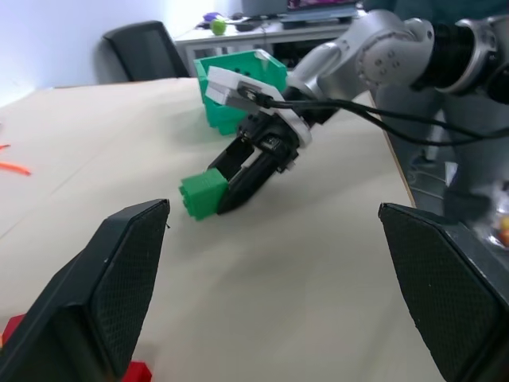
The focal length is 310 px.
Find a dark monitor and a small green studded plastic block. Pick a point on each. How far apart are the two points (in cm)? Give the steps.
Dark monitor: at (94, 346), depth ~ 6.0 cm
Small green studded plastic block: at (202, 190), depth ~ 28.7 cm
Offset across the image ~ 3.5 cm
Depth offset = 28.7 - 6.0 = 22.7 cm
Straight-line distance = sqrt(offset across the image**2 + depth offset**2) = sqrt(3.5**2 + 22.7**2) = 23.0 cm
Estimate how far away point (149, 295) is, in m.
0.082
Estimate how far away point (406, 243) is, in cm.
8.6
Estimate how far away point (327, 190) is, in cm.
32.4
